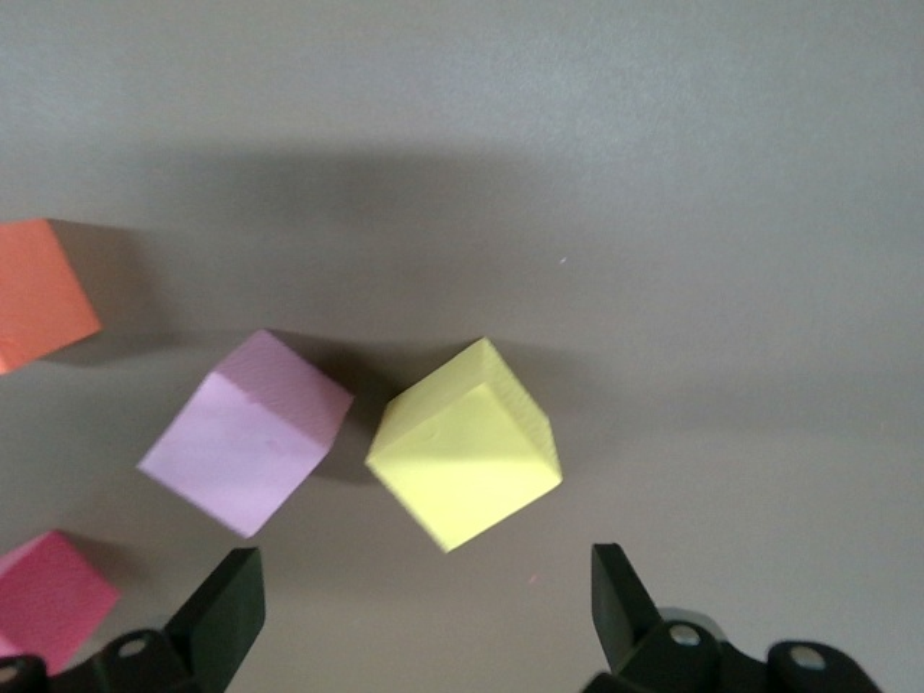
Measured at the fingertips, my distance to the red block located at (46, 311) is 22.2 centimetres.
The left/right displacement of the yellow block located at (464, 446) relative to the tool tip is 1.1 centimetres to the right.
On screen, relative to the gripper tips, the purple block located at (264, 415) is higher.
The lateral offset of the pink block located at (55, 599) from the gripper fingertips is 22.2 centimetres to the left.
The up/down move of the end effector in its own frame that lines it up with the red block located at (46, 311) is 6.6 centimetres up.
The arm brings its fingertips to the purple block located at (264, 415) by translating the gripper 7.4 centimetres to the left, 2.3 centimetres up and 7.7 centimetres forward.
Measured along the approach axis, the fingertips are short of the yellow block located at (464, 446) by 7.4 centimetres.
